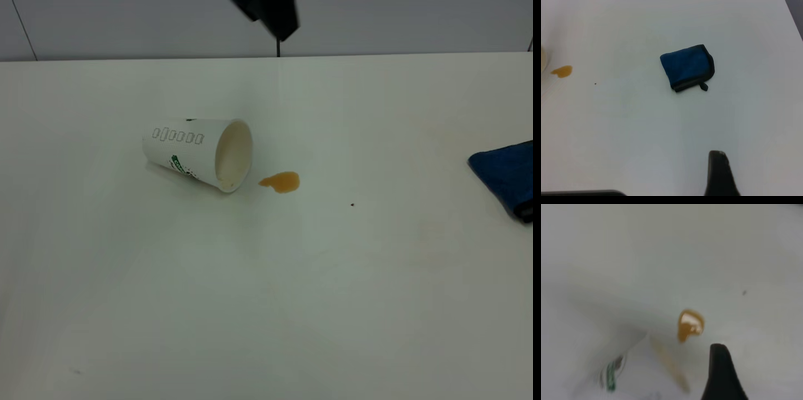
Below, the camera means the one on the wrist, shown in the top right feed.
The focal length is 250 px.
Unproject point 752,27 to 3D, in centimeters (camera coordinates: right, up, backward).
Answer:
(21.6, 19.1, -65.5)

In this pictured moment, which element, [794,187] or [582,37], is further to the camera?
[582,37]

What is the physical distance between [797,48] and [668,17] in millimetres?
341

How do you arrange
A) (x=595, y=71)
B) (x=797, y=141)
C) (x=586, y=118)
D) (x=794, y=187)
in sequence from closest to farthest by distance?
(x=794, y=187) < (x=797, y=141) < (x=586, y=118) < (x=595, y=71)

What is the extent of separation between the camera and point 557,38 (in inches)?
26.24

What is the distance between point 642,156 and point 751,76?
0.998 feet

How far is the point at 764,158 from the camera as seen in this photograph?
1.539ft

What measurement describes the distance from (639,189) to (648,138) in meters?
0.100

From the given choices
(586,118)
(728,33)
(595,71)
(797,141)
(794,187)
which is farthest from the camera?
(728,33)

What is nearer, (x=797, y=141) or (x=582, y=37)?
(x=797, y=141)

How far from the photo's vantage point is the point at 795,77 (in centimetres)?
56.4

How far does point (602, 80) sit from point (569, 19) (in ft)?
0.818

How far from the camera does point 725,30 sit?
2.143 feet

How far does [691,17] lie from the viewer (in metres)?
0.685

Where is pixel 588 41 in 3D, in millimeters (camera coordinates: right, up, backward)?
(-213, 154, -655)

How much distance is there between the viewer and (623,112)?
0.537 metres

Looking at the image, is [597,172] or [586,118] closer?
[597,172]

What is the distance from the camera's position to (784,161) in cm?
46.5

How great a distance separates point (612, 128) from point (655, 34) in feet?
0.932

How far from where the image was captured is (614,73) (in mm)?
594

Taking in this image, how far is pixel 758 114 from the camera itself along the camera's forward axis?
1.704 feet

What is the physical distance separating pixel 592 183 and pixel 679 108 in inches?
8.83

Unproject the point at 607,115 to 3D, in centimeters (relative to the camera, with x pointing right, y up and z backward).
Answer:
(-13.2, -3.4, -53.5)
